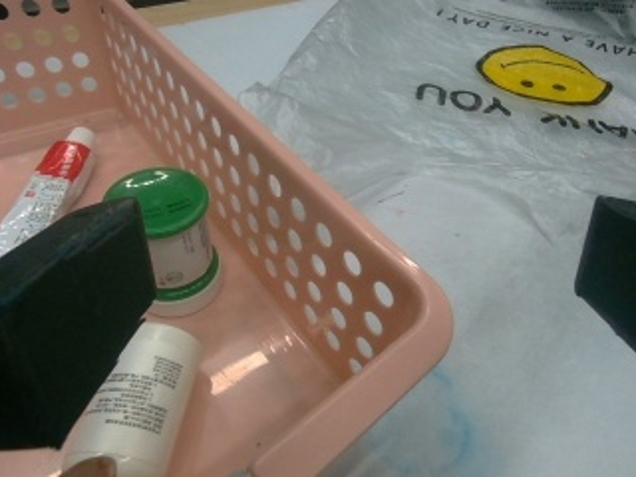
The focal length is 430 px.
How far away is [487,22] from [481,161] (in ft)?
0.832

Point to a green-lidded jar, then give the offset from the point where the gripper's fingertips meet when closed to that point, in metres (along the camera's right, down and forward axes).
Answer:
(165, 233), offset (-0.067, 0.003, 0.056)

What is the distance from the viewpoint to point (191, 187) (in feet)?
0.585

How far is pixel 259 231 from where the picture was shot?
190 mm

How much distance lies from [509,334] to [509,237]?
0.224 feet

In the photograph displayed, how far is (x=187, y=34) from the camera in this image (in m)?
0.398

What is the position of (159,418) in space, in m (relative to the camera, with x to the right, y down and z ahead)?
(-0.051, 0.059, 0.144)

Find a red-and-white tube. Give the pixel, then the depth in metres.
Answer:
(36, 193), 0.222 metres

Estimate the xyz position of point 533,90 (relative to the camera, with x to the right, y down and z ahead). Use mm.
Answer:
(191, -131, 369)

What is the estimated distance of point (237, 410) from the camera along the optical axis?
6.81 inches

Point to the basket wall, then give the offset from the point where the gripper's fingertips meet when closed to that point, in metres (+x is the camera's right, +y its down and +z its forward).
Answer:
(320, 259), offset (-0.010, 0.012, 0.048)

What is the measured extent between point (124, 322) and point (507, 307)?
193 mm

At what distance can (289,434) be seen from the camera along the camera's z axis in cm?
9.1

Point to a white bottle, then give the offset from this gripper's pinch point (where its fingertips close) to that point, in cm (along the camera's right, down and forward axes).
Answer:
(136, 392), offset (-7.1, 5.5, 3.8)

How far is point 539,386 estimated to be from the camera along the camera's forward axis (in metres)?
0.188

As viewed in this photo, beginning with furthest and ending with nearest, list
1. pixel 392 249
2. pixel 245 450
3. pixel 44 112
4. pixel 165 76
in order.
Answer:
pixel 44 112, pixel 165 76, pixel 245 450, pixel 392 249

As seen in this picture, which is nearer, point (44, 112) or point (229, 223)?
point (229, 223)

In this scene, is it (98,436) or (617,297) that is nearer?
(617,297)

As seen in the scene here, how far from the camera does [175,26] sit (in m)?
0.407

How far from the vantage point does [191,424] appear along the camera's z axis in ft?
0.554
